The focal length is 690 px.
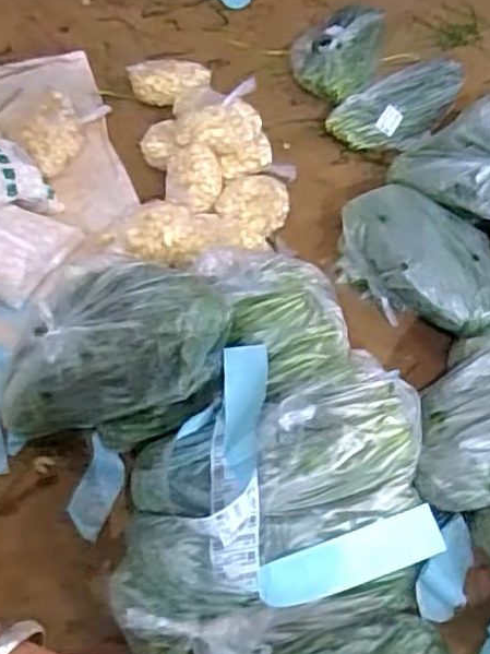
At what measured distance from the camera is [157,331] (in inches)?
42.93

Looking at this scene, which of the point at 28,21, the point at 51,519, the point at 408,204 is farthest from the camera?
the point at 28,21

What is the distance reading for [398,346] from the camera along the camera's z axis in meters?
1.399

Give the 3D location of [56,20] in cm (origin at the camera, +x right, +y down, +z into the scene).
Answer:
(-53.9, -88.5, 203.0)

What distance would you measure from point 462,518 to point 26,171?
1130mm

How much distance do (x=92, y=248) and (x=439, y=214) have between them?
729 mm

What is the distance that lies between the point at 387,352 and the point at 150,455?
21.70 inches

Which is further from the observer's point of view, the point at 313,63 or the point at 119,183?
the point at 313,63

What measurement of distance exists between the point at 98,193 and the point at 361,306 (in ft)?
2.185

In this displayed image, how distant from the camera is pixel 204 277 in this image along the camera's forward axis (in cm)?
127.5

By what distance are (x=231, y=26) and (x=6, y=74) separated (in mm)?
654

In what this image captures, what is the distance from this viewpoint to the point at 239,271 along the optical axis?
1281 millimetres

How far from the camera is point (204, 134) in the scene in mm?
1529

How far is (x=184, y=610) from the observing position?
1025 mm

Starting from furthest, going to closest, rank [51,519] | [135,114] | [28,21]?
[28,21] > [135,114] > [51,519]

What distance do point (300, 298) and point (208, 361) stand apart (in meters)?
0.203

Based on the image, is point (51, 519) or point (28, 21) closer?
point (51, 519)

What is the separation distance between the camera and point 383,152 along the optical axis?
1.699 m

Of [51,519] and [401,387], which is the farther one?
[51,519]

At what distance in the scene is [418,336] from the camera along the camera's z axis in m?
1.400

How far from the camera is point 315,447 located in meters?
1.020

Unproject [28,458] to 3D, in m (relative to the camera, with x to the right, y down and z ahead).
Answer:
(-0.378, 0.230, 1.298)

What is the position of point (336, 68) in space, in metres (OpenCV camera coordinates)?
(0.240, -0.680, 1.773)
